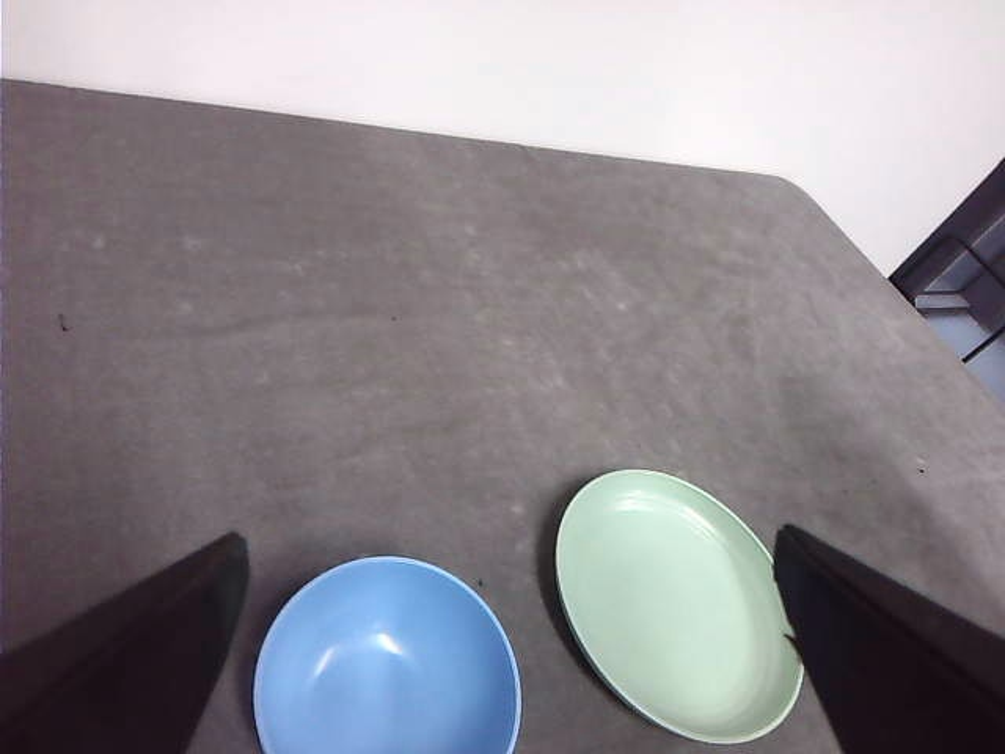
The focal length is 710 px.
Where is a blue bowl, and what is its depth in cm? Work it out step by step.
Location: (387, 660)
Edges: (259, 655), (514, 655)
Apparent size = 514 - 259 = 255 px
True size ≈ 13.4 cm
Distance from the camera = focal length · true size / apparent size = 710 · 13.4 / 255 = 37.3 cm
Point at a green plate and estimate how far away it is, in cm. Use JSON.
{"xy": [679, 603], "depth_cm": 52.2}
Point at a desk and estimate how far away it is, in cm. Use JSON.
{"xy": [393, 314], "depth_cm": 61.2}
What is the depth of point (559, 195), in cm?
85.6
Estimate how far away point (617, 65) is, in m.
0.865
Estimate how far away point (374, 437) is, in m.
0.520
